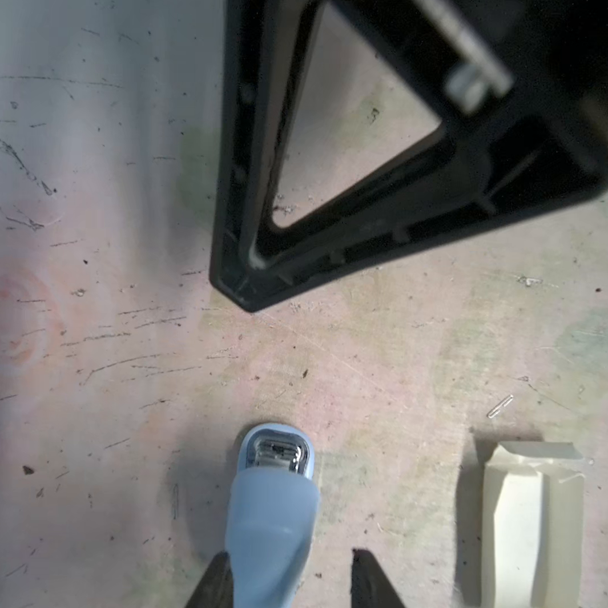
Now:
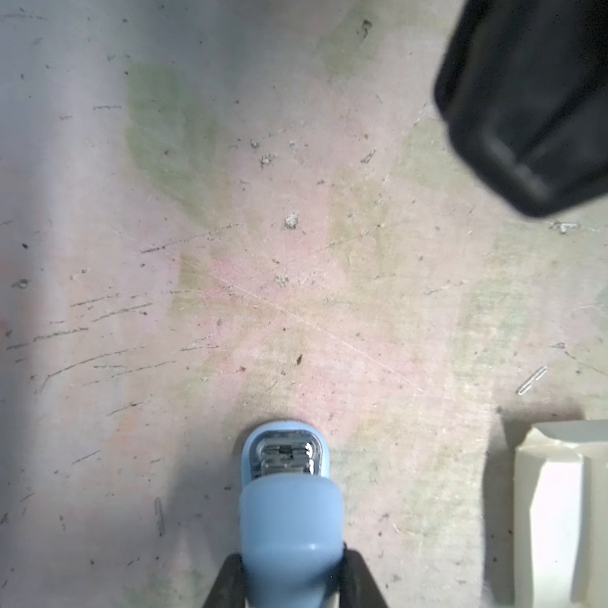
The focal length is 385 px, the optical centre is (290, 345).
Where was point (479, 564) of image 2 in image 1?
[451, 566]
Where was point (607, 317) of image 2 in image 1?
[564, 357]
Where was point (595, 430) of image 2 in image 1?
[550, 450]
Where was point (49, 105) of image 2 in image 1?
[118, 153]
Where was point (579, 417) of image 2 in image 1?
[539, 440]
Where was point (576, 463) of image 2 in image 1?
[534, 478]
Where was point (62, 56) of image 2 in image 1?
[132, 117]
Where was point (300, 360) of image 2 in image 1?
[306, 374]
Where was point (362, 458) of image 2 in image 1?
[353, 462]
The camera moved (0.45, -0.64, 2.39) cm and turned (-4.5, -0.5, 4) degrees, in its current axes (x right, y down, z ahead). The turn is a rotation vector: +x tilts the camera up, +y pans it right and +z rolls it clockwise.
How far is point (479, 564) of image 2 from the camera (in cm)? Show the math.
Same point in image 1: (451, 566)
Lens distortion: small, but non-square pixels can throw off triangulation
Estimated depth ~ 13.5 cm
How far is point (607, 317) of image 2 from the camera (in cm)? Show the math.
Same point in image 1: (564, 357)
Lens distortion: small
With the camera's turn undone = (564, 357) rotated by (4.5, 0.5, -4) degrees = (569, 307)
Parallax in x = 569 - 607 = -38 px
Pixels from centre = 569 - 290 = 279 px
Depth = (focal length * move right - pixels from centre * move ahead) / parallax = (385 * 0.45 - 279 * 2.39) / (-38) = (173.25 - 666.81) / (-38) = -493.56 / (-38) = 13.0 cm
